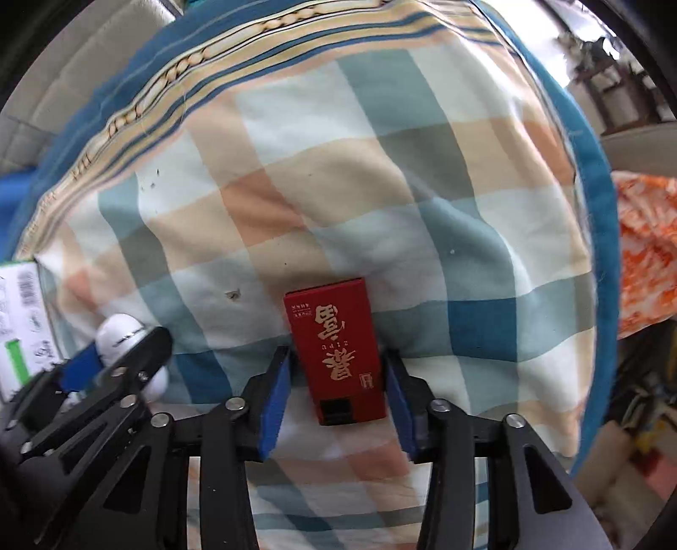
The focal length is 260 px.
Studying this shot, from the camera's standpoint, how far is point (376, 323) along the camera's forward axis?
102 millimetres

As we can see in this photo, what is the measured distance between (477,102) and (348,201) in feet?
0.206

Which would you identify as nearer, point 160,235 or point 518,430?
point 518,430

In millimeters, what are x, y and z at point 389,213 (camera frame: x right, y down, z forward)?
(18, -25, 84)

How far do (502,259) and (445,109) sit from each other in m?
0.058

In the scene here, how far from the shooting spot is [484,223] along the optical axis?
7.9cm

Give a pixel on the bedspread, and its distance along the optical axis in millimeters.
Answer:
[339, 191], 84 millimeters

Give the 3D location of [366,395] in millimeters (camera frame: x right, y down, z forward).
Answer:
(13, 46, 106)

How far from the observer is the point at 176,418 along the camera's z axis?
0.121 meters

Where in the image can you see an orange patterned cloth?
[647,253]

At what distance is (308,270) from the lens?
95mm

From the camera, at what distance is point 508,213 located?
77 millimetres

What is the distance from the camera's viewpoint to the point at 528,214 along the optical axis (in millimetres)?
75

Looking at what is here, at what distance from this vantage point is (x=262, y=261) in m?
0.098

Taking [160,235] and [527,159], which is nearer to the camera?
[527,159]

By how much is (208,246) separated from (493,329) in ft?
0.397

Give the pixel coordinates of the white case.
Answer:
(120, 334)

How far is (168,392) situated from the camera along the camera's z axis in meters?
0.117
